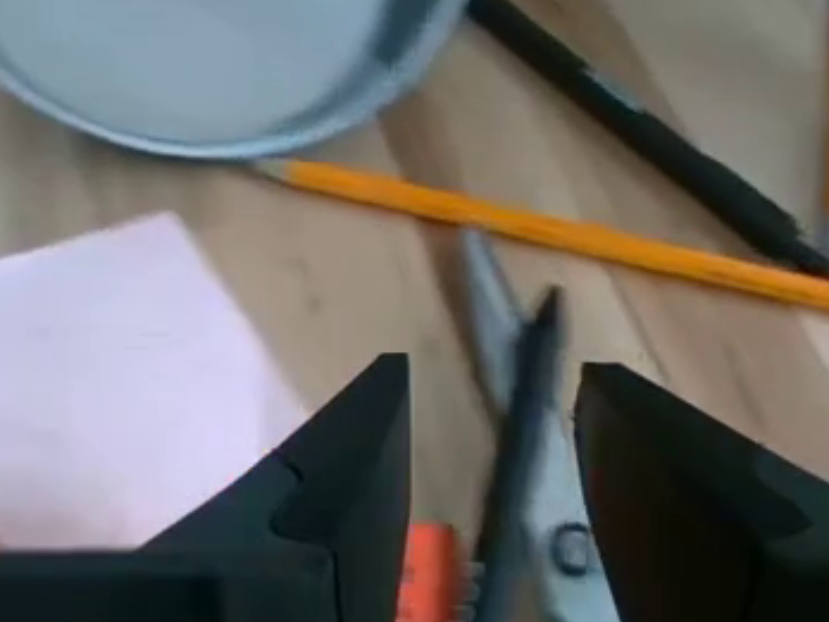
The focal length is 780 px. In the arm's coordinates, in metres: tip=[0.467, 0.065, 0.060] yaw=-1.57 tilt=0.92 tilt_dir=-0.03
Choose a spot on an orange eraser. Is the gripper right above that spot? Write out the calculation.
Orange eraser: at (427, 585)
Where the gripper would land: (468, 498)
Offset right in the picture ≈ -0.008 m
Offset up in the picture ≈ -0.018 m
Picture right, in the arm's axes = (cos(yaw), sin(yaw)) = (cos(-1.57), sin(-1.57)) = (0.001, -1.000)
Picture up, in the arm's axes = (-sin(yaw), cos(yaw)) = (1.000, 0.001)
Move = offset right × picture right + offset up × picture up = -0.008 × (0.001, -1.000) + (-0.018) × (1.000, 0.001) = (-0.018, 0.008) m
Goal = tip + move = (0.467, 0.065) + (-0.018, 0.008) = (0.449, 0.073) m
Length of the move = √((-0.018)² + 0.008²) = 0.01970 m
Lined up (within 0.02 m)? 0.01970 < 0.02, so yes
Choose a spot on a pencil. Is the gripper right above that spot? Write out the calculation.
Pencil: at (575, 237)
Where the gripper would land: (468, 498)
Offset right in the picture ≈ 0.029 m
Offset up in the picture ≈ 0.065 m
Picture right, in the arm's axes = (cos(yaw), sin(yaw)) = (cos(-1.57), sin(-1.57)) = (0.001, -1.000)
Picture up, in the arm's axes = (-sin(yaw), cos(yaw)) = (1.000, 0.001)
Move = offset right × picture right + offset up × picture up = 0.029 × (0.001, -1.000) + 0.065 × (1.000, 0.001) = (0.065, -0.029) m
Goal = tip + move = (0.467, 0.065) + (0.065, -0.029) = (0.532, 0.036) m
Length of the move = √(0.065² + (-0.029)²) = 0.071 m
Lined up (within 0.02 m)? 0.071 ≥ 0.02, so no
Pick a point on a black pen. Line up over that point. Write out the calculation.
Black pen: at (734, 201)
Where the gripper would land: (468, 498)
Offset right in the picture ≈ 0.073 m
Offset up in the picture ≈ 0.077 m
Picture right, in the arm's axes = (cos(yaw), sin(yaw)) = (cos(-1.57), sin(-1.57)) = (0.001, -1.000)
Picture up, in the arm's axes = (-sin(yaw), cos(yaw)) = (1.000, 0.001)
Move = offset right × picture right + offset up × picture up = 0.073 × (0.001, -1.000) + 0.077 × (1.000, 0.001) = (0.077, -0.073) m
Goal = tip + move = (0.467, 0.065) + (0.077, -0.073) = (0.544, -0.008) m
Length of the move = √(0.077² + (-0.073)²) = 0.106 m
Lined up before moving (within 0.02 m)? 0.106 ≥ 0.02, so no
